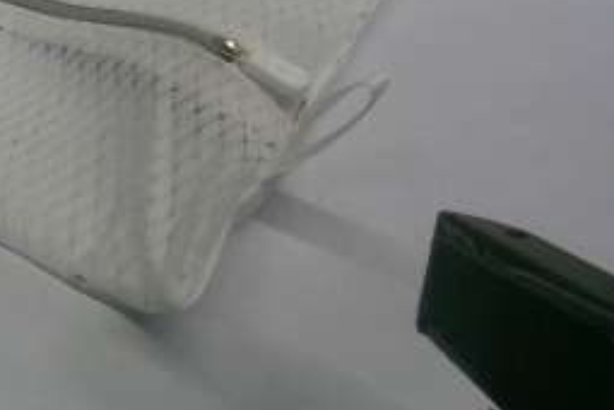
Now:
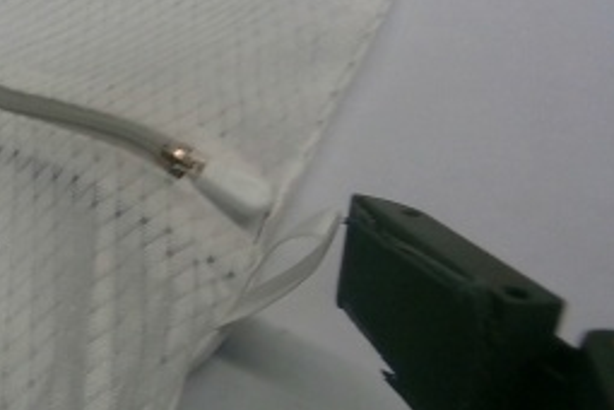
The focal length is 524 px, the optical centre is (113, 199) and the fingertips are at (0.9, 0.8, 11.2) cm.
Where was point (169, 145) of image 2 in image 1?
[219, 39]
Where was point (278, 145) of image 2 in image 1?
[314, 49]
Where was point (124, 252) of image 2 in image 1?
[180, 115]
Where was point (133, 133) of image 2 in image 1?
[188, 30]
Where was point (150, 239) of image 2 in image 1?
[203, 106]
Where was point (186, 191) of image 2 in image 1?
[235, 72]
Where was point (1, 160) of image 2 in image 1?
[66, 56]
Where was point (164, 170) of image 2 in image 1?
[216, 55]
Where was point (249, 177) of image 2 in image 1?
[289, 64]
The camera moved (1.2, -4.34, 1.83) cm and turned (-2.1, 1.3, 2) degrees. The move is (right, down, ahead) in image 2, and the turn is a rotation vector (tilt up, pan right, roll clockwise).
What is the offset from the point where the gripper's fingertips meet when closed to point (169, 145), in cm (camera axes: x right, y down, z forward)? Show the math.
In image 1: (219, 39)
Lens distortion: small
Corrected for the turn = (219, 39) rotated by (2.1, -1.3, -2) degrees = (202, 15)
Disparity in y = 15 - 145 = -130 px
Pixels from centre = 15 - 199 = -184 px
Depth = (focal length × move down - pixels from centre × move ahead) / disparity = (524 × (-4.34) - (-184) × 1.83) / (-130) = (-2274.16 - (-336.72)) / (-130) = -1937.44 / (-130) = 14.9 cm
Right of the camera = (x - centre x) × depth / focal length = (169 - 113) × 14.9 / 524 = 1.6 cm
Down from the camera = (y - centre y) × depth / focal length = (145 - 199) × 14.9 / 524 = -1.5 cm
Offset = (right, down, depth) - fingertips = (1.6, -1.5, 14.9) - (0.9, 0.8, 11.2) = (0.7, -2.3, 3.7) cm
Would the fingertips close on that exact spot? no
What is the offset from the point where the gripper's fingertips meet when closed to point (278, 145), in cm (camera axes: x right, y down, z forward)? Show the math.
In image 1: (314, 49)
Lens distortion: small
Corrected for the turn = (314, 49) rotated by (2.1, -1.3, -2) degrees = (297, 23)
Disparity in y = 23 - 145 = -122 px
Pixels from centre = 23 - 199 = -176 px
Depth = (focal length × move down - pixels from centre × move ahead) / disparity = (524 × (-4.34) - (-176) × 1.83) / (-122) = (-2274.16 - (-322.08)) / (-122) = -1952.08 / (-122) = 16.0 cm
Right of the camera = (x - centre x) × depth / focal length = (278 - 113) × 16.0 / 524 = 5.0 cm
Down from the camera = (y - centre y) × depth / focal length = (145 - 199) × 16.0 / 524 = -1.6 cm
Offset = (right, down, depth) - fingertips = (5.0, -1.6, 16.0) - (0.9, 0.8, 11.2) = (4.1, -2.4, 4.8) cm
Would the fingertips close on that exact spot? no
